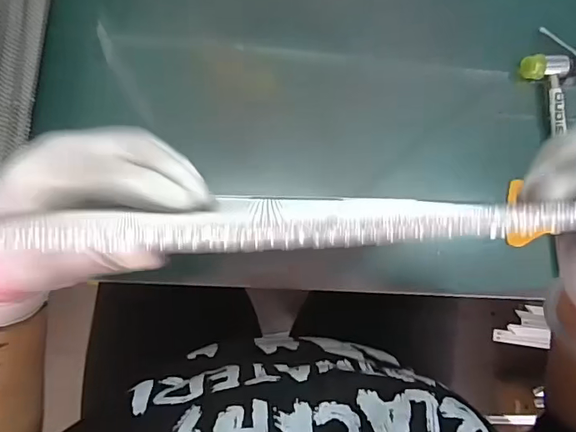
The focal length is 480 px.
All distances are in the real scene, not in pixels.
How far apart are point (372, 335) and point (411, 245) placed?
17.7cm

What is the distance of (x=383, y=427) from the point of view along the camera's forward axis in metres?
0.28

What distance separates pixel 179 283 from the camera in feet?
1.95

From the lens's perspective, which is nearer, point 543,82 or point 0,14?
point 0,14

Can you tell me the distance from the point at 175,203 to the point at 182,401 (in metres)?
0.14

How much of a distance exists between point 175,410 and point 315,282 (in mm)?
312

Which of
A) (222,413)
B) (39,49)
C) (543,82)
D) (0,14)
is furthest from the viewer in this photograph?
(543,82)

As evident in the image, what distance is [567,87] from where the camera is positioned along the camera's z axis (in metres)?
0.57

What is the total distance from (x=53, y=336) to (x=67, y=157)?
1.595 feet

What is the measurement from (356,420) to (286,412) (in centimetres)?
4.3

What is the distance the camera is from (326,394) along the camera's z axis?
0.30 metres

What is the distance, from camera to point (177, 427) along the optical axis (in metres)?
0.27

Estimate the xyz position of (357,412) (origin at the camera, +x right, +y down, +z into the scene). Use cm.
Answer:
(4.3, 12.2, 29.6)

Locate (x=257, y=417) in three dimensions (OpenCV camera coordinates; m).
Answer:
(-0.018, 0.118, 0.282)

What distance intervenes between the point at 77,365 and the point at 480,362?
86.5 centimetres

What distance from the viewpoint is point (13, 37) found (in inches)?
17.37

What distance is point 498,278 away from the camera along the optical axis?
494 mm

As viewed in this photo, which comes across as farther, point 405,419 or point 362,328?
point 362,328

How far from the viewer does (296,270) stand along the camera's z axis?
1.897ft

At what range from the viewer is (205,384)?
313 mm

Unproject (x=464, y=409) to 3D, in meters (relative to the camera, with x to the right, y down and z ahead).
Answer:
(0.112, 0.122, 0.299)

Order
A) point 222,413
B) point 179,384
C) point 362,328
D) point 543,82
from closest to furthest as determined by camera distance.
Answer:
point 222,413, point 179,384, point 543,82, point 362,328
